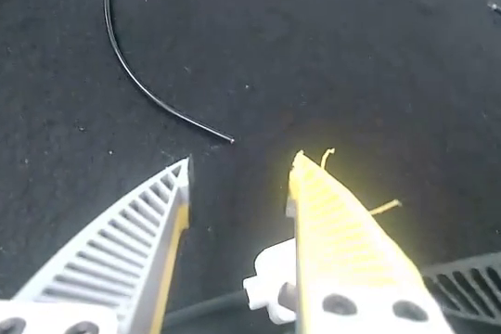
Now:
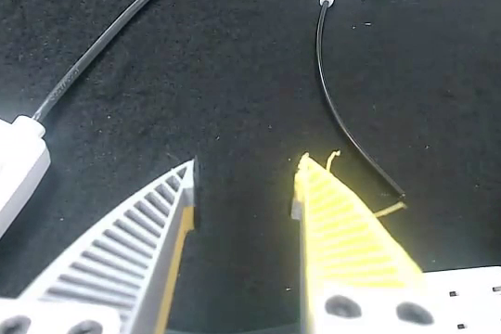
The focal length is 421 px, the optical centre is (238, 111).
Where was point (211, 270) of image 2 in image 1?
hidden
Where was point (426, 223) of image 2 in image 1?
[263, 157]
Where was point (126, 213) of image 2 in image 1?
on the gripper
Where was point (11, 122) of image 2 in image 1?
out of view
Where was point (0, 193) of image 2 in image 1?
out of view
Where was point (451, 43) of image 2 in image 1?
out of view
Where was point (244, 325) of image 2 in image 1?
out of view
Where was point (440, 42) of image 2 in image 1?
out of view
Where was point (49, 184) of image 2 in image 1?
out of view
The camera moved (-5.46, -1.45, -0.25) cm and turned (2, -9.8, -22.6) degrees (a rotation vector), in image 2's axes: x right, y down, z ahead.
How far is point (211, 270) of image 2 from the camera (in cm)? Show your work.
Same point in image 1: hidden, so can't triangulate
Estimated depth ≈ 17.0 cm
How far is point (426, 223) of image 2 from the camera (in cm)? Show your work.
Same point in image 1: (263, 157)
Lens distortion: small
With the camera's turn undone = (263, 157) rotated by (-2, 9.8, 22.6) degrees = (312, 193)
Shift in x = 312 - 426 = -114 px
Pixels from centre = 312 - 238 = 74 px
Depth = (focal length · move right - pixels from centre · move ahead) / shift = (421 · (-5.46) - 74 · (-0.25)) / (-114) = (-2298.66 - (-18.5)) / (-114) = -2280.16 / (-114) = 20.0 cm
